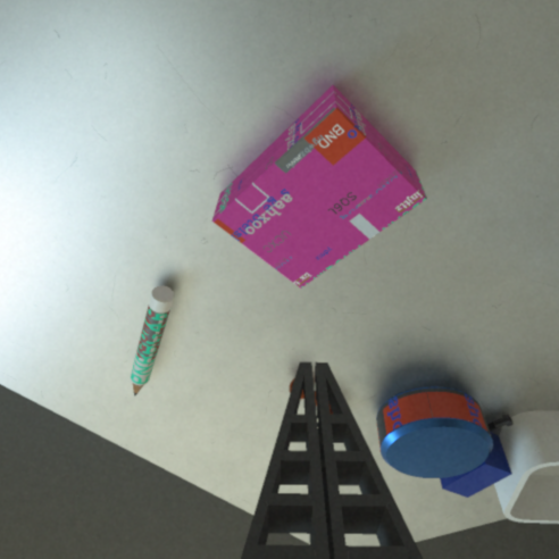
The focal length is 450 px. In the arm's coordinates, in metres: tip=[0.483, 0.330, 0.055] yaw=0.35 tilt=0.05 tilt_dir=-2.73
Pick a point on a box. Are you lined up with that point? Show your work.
Box: at (318, 191)
Going straight down, the gripper lands at: (310, 187)
Error right in the image: about 0.003 m
Error up in the image: about -0.002 m
Image right, in the arm's axes = (cos(yaw), sin(yaw)) = (cos(0.35), sin(0.35)) = (0.939, 0.343)
Image up, in the arm's axes = (-sin(yaw), cos(yaw)) = (-0.343, 0.939)
Move = error right * image right + error up * image up = 0.003 * (0.939, 0.343) + (-0.002) * (-0.343, 0.939) = (0.004, -0.001) m
Target = tip + move = (0.483, 0.330) + (0.004, -0.001) = (0.487, 0.329) m
Length of the move = sqrt(0.004^2 + (-0.001)^2) = 0.004 m
Lined up (within 0.02 m)? 0.004 < 0.02, so yes
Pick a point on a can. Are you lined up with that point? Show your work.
Can: at (433, 432)
Going straight down, the gripper lands at: (310, 187)
Error right in the image: about 0.102 m
Error up in the image: about -0.200 m
Image right, in the arm's axes = (cos(yaw), sin(yaw)) = (cos(0.35), sin(0.35)) = (0.939, 0.343)
Image up, in the arm's axes = (-sin(yaw), cos(yaw)) = (-0.343, 0.939)
Move = error right * image right + error up * image up = 0.102 * (0.939, 0.343) + (-0.200) * (-0.343, 0.939) = (0.164, -0.153) m
Target = tip + move = (0.483, 0.330) + (0.164, -0.153) = (0.647, 0.177) m
Length of the move = sqrt(0.164^2 + (-0.153)^2) = 0.224 m
Lined up (within 0.02 m)? 0.224 >= 0.02, so no
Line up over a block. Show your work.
Block: at (481, 473)
Going straight down, the gripper lands at: (310, 187)
Error right in the image: about 0.153 m
Error up in the image: about -0.259 m
Image right, in the arm's axes = (cos(yaw), sin(yaw)) = (cos(0.35), sin(0.35)) = (0.939, 0.343)
Image up, in the arm's axes = (-sin(yaw), cos(yaw)) = (-0.343, 0.939)
Move = error right * image right + error up * image up = 0.153 * (0.939, 0.343) + (-0.259) * (-0.343, 0.939) = (0.233, -0.191) m
Target = tip + move = (0.483, 0.330) + (0.233, -0.191) = (0.716, 0.139) m
Length of the move = sqrt(0.233^2 + (-0.191)^2) = 0.301 m
Already lined up (within 0.02 m)? 0.301 >= 0.02, so no
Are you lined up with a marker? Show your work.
Marker: at (151, 335)
Going straight down, the gripper lands at: (310, 187)
Error right in the image: about -0.104 m
Error up in the image: about -0.132 m
Image right, in the arm's axes = (cos(yaw), sin(yaw)) = (cos(0.35), sin(0.35)) = (0.939, 0.343)
Image up, in the arm's axes = (-sin(yaw), cos(yaw)) = (-0.343, 0.939)
Move = error right * image right + error up * image up = -0.104 * (0.939, 0.343) + (-0.132) * (-0.343, 0.939) = (-0.052, -0.160) m
Target = tip + move = (0.483, 0.330) + (-0.052, -0.160) = (0.431, 0.170) m
Length of the move = sqrt((-0.052)^2 + (-0.160)^2) = 0.168 m
Lined up (within 0.02 m)? 0.168 >= 0.02, so no
